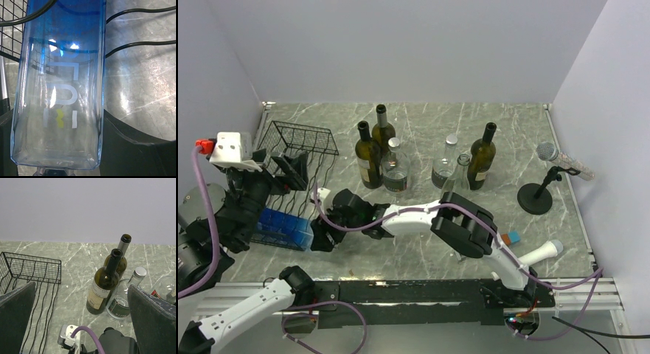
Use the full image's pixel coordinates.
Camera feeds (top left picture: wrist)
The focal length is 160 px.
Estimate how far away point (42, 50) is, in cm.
10.9
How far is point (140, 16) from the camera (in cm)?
17.1
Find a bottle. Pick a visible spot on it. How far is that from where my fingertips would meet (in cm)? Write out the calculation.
Where the fingertips would meet: at (59, 107), depth: about 14.9 cm
Bottle: at (61, 73), depth: about 10.5 cm
Forward = object depth - fingertip depth = 10.5 - 14.9 = -4.4 cm
Right of the fingertips: about 0.3 cm
Down from the fingertips: about -2.8 cm
Straight-line distance = sqrt(forward^2 + right^2 + down^2) = sqrt((-4.4)^2 + 0.3^2 + (-2.8)^2) = 5.2 cm
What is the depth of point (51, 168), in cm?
9.7
